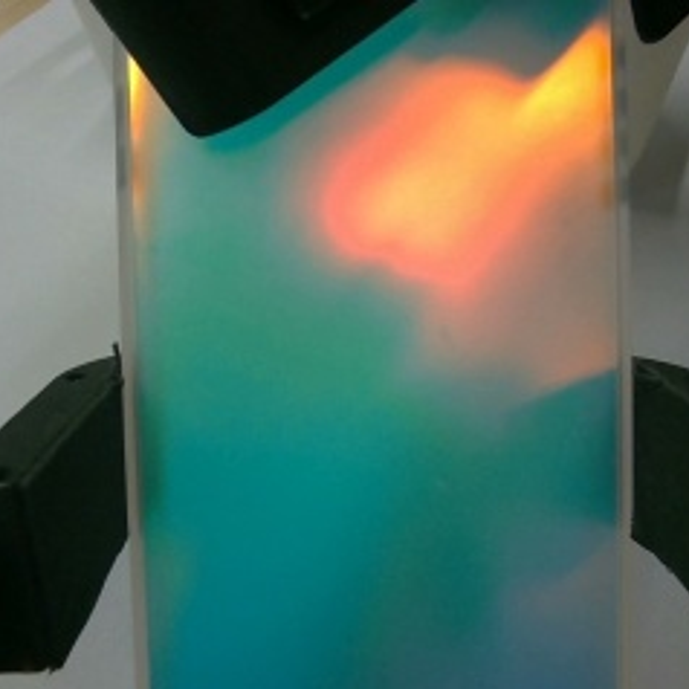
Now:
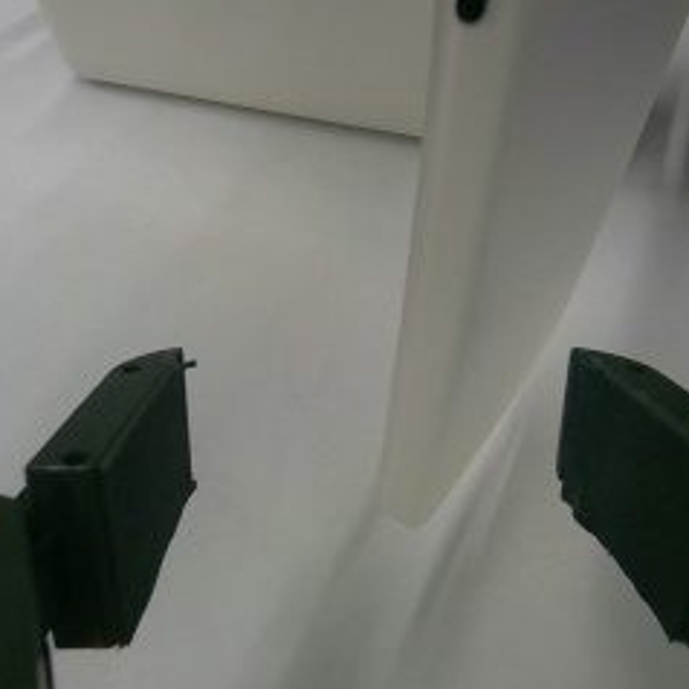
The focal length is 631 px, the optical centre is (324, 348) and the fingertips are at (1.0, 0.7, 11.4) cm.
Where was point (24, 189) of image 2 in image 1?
[69, 204]
